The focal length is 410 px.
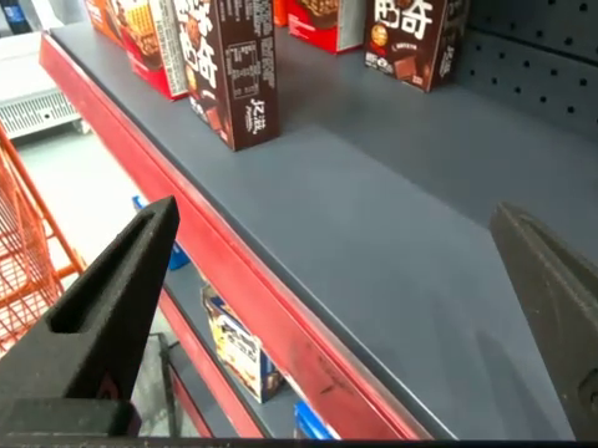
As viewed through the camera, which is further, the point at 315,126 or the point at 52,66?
the point at 52,66

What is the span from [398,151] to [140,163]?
0.214 meters

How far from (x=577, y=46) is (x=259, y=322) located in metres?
0.342

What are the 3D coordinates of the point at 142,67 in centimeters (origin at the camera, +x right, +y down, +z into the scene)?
(-15.1, -15.2, 39.6)

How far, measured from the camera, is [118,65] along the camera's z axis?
42.6 cm

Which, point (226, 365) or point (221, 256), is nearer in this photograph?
point (221, 256)

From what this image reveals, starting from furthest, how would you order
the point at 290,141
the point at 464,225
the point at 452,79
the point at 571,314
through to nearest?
1. the point at 452,79
2. the point at 290,141
3. the point at 464,225
4. the point at 571,314

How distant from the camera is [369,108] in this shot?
0.361 m

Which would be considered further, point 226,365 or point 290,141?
point 226,365

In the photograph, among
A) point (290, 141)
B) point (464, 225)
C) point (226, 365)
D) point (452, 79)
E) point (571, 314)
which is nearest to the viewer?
point (571, 314)

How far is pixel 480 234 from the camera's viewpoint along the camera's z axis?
251 millimetres

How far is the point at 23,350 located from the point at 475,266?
220mm

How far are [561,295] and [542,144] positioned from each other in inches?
11.03

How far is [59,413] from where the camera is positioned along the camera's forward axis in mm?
62

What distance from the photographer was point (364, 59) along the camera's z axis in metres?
0.441

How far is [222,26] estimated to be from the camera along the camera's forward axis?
0.865 feet

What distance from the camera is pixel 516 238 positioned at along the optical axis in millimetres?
108

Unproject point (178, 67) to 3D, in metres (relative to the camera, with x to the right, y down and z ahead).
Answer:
(-0.105, -0.137, 0.357)

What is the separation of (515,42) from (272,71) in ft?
0.774

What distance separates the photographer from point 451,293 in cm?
22.1

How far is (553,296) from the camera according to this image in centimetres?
9.2

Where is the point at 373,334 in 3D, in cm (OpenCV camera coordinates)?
(3.8, 5.6, 20.5)

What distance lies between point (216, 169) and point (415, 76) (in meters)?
0.231
